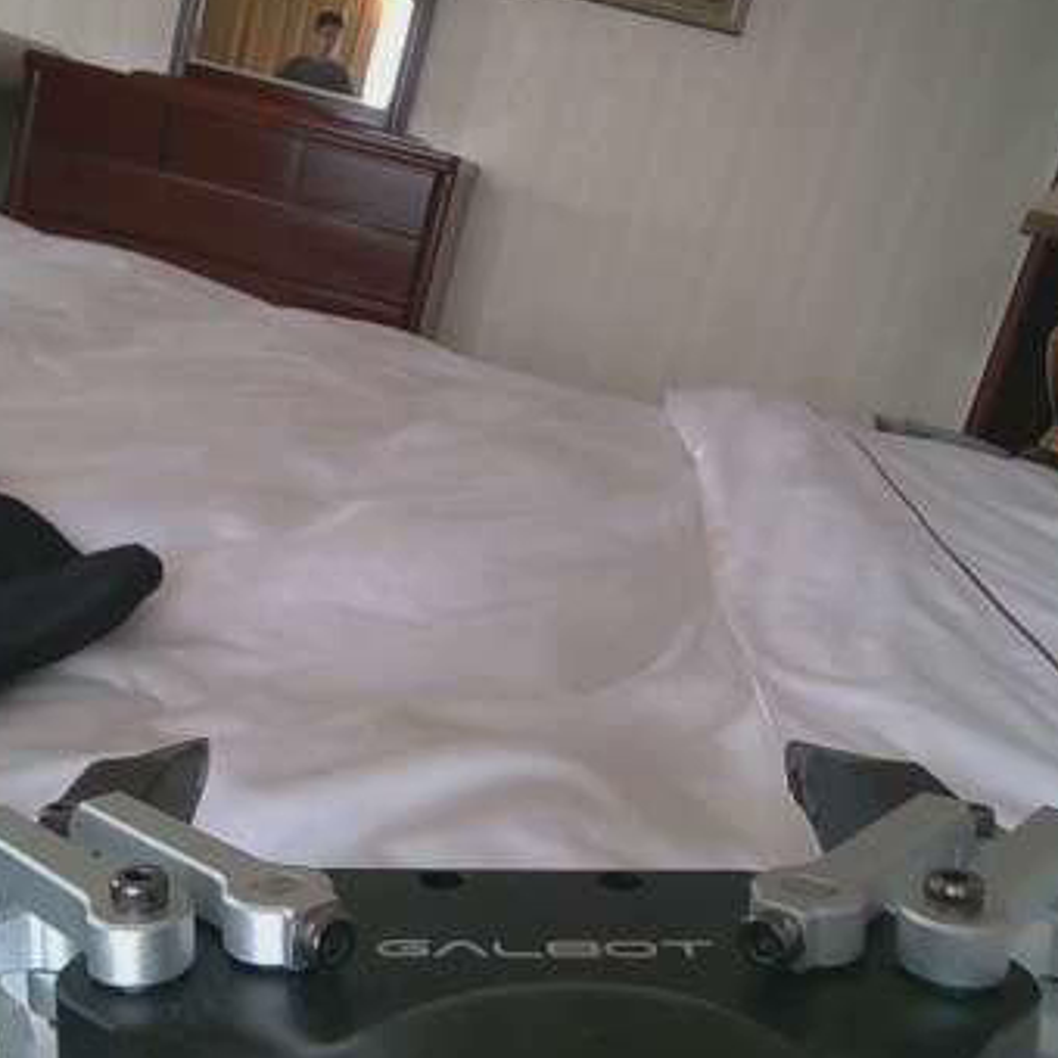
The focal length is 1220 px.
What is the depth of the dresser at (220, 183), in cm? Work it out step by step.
Real span ≈ 117.1 cm
Edges: (22, 130), (451, 245)
Span in the image = √((451 − 22)² + (245 − 130)²) = 444 px
Distance from the camera = focal length × real span ÷ span in the image = 1220 × 117.1 ÷ 444 = 321.8 cm
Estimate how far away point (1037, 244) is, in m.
3.317
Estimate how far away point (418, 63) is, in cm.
346.4
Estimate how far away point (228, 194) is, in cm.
315.2
